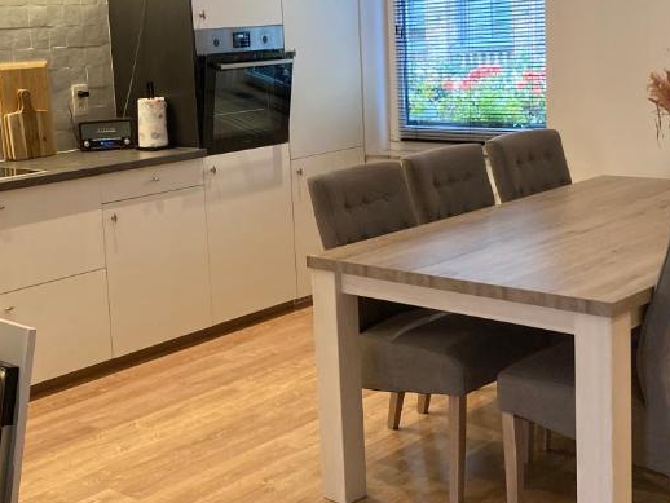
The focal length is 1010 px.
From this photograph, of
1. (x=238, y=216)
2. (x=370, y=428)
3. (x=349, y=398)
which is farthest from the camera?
(x=238, y=216)

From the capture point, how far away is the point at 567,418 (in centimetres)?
259

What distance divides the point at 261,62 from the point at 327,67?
58 centimetres

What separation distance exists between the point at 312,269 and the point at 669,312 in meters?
1.01

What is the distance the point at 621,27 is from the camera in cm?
424

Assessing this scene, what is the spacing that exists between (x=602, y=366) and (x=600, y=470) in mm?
256

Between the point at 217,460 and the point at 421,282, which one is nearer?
the point at 421,282

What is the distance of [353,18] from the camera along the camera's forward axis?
203 inches

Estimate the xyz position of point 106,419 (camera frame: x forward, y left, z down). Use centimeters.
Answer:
(376, 85, 62)

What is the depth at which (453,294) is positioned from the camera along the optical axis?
264cm

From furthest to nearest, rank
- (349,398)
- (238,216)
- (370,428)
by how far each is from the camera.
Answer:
1. (238,216)
2. (370,428)
3. (349,398)

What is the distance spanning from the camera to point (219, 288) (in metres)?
4.65

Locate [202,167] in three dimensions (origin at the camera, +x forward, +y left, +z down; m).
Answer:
(4.48, 0.59, -0.38)

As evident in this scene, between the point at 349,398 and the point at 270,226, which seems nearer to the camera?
the point at 349,398

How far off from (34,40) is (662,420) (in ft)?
10.4

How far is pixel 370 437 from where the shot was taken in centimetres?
351

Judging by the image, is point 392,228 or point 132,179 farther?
point 132,179

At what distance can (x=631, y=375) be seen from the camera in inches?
102

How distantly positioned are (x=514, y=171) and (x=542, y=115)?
1042mm

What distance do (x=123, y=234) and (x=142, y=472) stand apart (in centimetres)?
120

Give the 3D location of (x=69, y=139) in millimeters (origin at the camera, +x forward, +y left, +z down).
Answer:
(4588, 1231, -520)

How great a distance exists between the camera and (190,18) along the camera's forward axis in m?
4.32

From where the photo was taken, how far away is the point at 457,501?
3.00 metres
